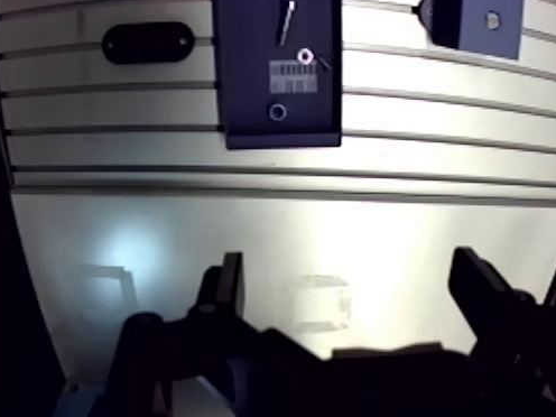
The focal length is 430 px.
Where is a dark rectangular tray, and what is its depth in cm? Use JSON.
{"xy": [248, 107], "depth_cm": 46.2}
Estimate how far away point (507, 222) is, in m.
0.527
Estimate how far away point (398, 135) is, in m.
0.491
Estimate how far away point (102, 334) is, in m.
0.592
